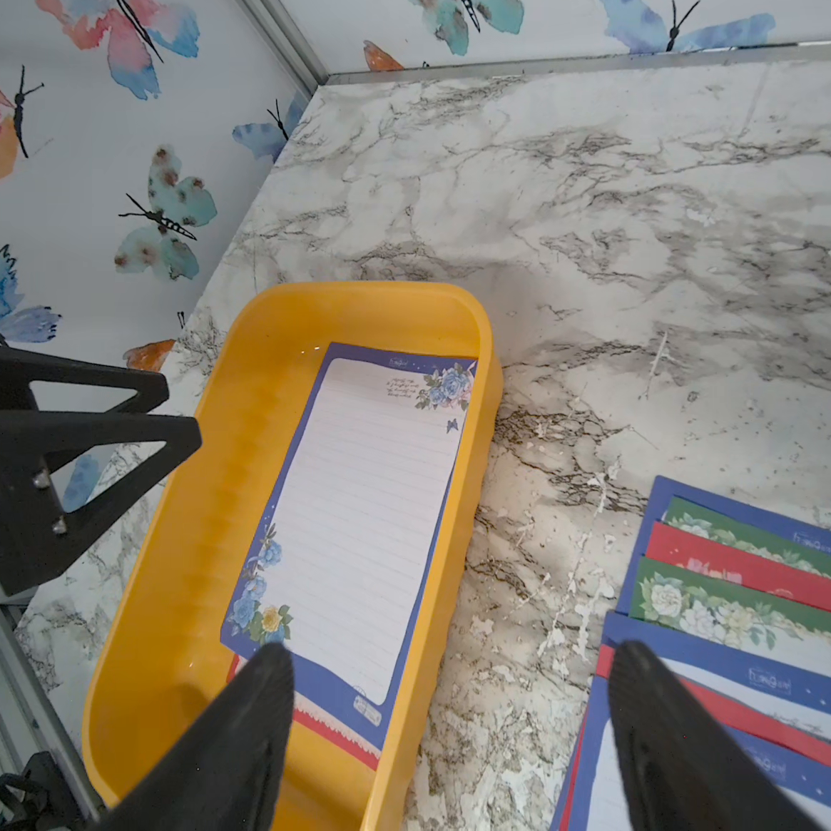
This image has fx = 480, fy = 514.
How far forward, along the gripper's axis, is the blue-bordered lined stationery sheet at pixel (x=337, y=565) from the tips of the jaws?
Answer:
approximately 206 mm
How far forward, along the gripper's axis, is the shallow yellow-orange plastic tray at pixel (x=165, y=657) from the tips of the jaws?
Answer:
approximately 185 mm
How far to the left or right of where the gripper is pointing is the blue-bordered lined stationery sheet at pixel (x=337, y=565)?
Answer:
left: 78 mm
